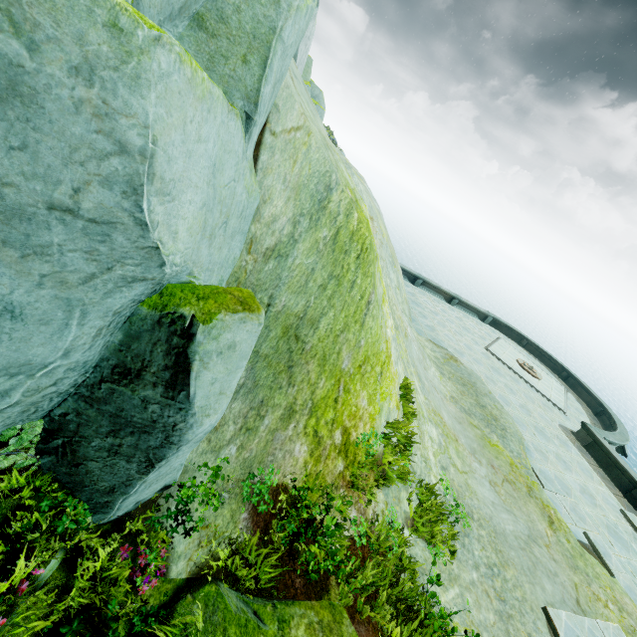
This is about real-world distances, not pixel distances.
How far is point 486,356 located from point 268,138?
20289 millimetres

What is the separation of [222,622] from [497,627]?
5.56 metres

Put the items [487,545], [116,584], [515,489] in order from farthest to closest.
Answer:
[515,489], [487,545], [116,584]

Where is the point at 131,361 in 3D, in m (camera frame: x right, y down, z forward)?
(-1.63, 0.38, 2.77)

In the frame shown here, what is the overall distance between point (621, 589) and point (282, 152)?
43.8 feet

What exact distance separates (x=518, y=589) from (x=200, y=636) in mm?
6947

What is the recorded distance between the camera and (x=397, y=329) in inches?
384

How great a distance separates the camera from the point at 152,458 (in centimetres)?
312

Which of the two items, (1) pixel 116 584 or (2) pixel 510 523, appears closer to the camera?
(1) pixel 116 584

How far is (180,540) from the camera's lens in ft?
13.0

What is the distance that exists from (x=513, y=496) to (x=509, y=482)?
495 mm

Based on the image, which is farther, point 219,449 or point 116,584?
point 219,449

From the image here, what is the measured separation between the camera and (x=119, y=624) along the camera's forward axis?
321cm

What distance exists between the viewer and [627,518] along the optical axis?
12.7 meters

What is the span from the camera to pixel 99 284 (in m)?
2.25

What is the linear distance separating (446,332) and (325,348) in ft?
55.5

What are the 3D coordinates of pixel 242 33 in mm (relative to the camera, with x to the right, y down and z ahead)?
(-649, -2432, 2717)

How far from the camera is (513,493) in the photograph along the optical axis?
9.35 metres

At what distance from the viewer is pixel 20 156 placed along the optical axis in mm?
1599

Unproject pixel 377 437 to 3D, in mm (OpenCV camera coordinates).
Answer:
(1142, 2295, 6145)

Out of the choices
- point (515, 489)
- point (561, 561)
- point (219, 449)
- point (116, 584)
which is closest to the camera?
point (116, 584)

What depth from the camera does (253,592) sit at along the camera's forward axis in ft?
12.9

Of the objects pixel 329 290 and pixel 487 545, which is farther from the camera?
pixel 487 545
